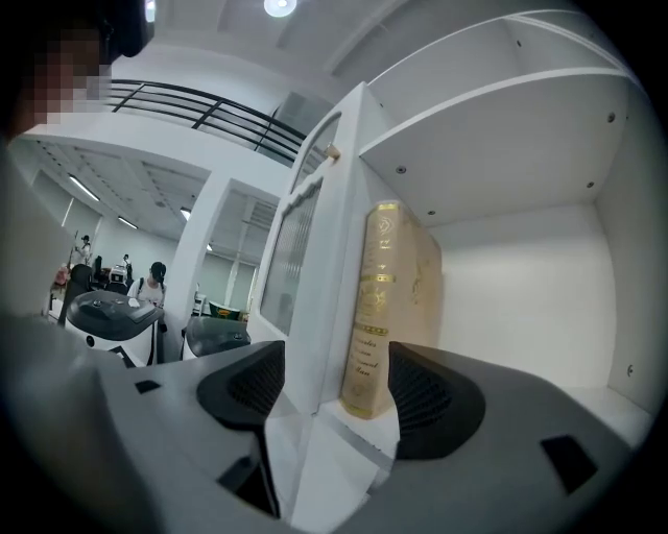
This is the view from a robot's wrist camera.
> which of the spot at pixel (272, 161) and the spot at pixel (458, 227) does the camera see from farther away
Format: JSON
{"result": "spot at pixel (272, 161)"}
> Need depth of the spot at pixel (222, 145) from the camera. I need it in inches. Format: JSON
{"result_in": 50.7}
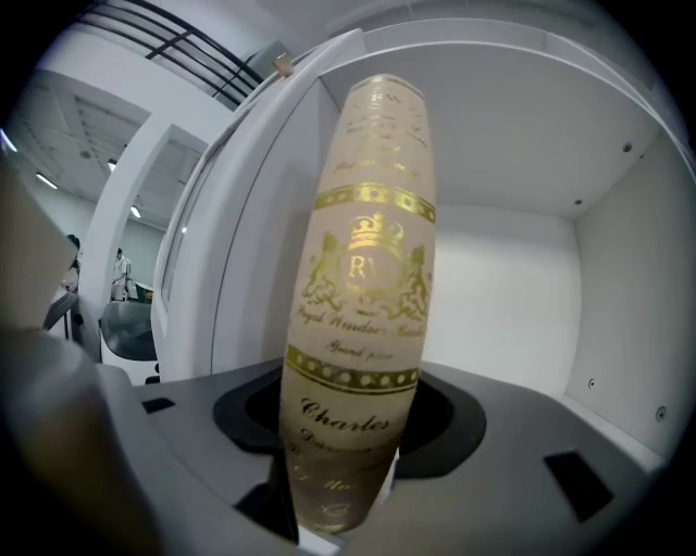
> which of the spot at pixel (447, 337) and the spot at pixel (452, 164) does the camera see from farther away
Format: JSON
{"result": "spot at pixel (447, 337)"}
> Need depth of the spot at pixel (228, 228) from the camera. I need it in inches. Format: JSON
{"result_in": 2.9}
